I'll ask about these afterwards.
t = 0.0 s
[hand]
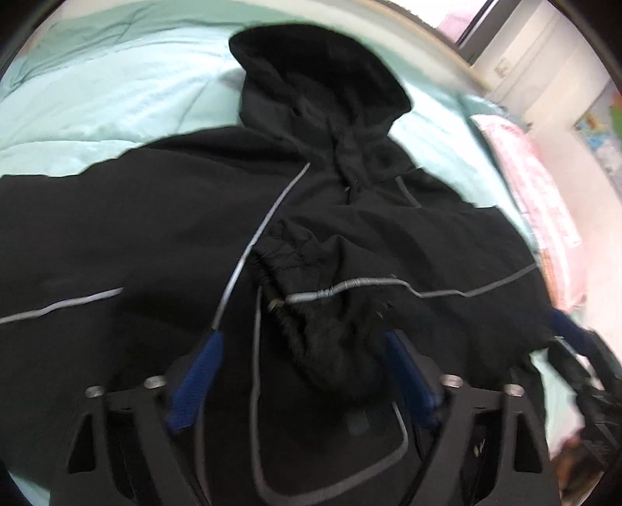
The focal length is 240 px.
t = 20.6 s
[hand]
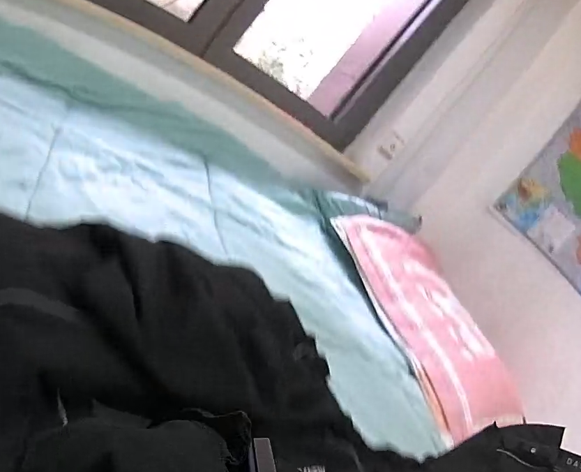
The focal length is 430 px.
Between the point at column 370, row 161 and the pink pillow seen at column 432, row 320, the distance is 24.0in.
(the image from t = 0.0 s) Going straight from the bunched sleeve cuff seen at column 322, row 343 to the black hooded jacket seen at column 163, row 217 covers 4.8in.
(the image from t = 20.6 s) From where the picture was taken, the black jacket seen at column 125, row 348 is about 12.2in away.
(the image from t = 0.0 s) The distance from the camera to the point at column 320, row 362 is 4.7in.
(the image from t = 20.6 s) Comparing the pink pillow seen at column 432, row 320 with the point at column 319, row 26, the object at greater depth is the point at column 319, row 26.
